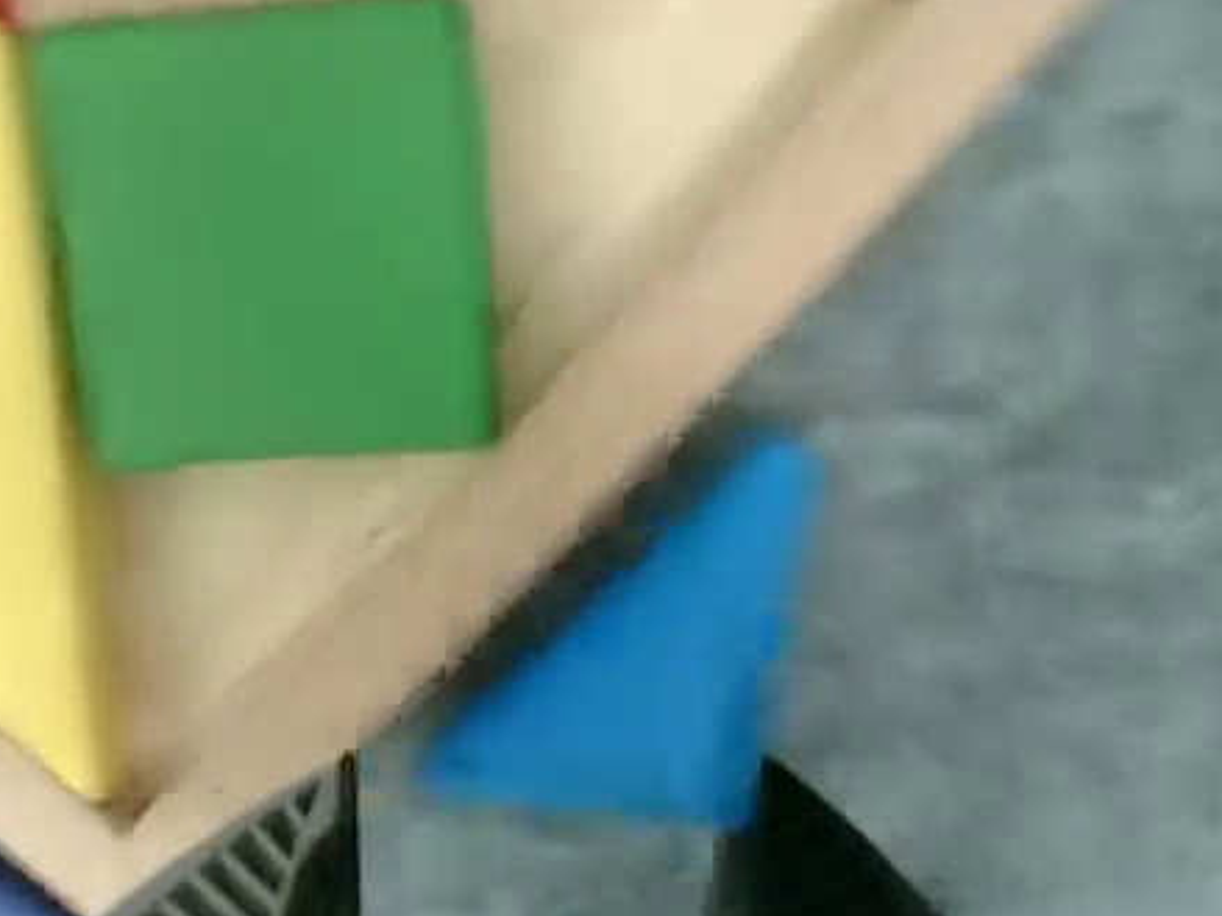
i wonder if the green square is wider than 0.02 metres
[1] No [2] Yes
2
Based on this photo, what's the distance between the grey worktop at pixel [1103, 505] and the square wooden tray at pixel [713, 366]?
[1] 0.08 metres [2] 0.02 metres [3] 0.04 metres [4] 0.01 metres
3
